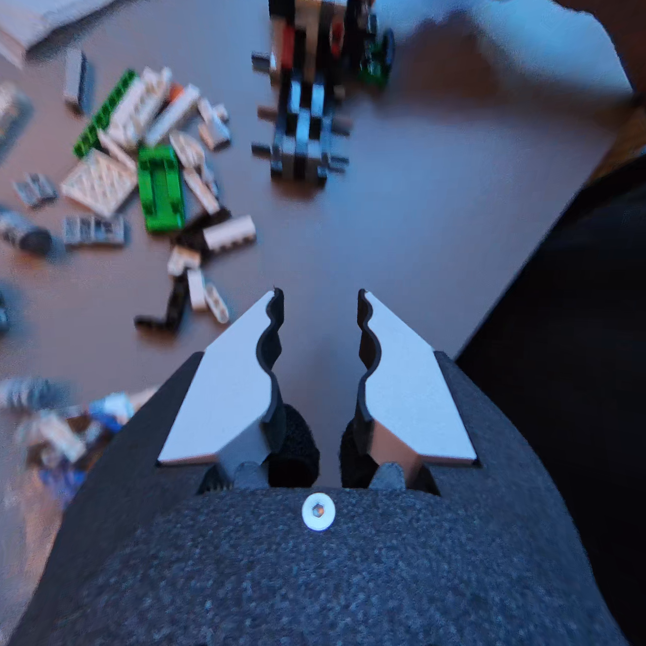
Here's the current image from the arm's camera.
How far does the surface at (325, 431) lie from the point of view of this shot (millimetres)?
The surface at (325, 431) has a depth from the camera of 178mm.
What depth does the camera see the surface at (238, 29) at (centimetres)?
In this image, the depth of the surface at (238, 29) is roughly 20.6cm.
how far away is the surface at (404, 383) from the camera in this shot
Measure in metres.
In this image, the depth of the surface at (404, 383) is roughly 0.082m.
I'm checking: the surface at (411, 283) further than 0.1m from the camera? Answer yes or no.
yes
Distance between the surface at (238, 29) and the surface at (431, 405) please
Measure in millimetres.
The estimated distance from the surface at (431, 405) to the surface at (238, 29) is 294mm.
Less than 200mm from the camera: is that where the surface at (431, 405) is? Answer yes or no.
yes
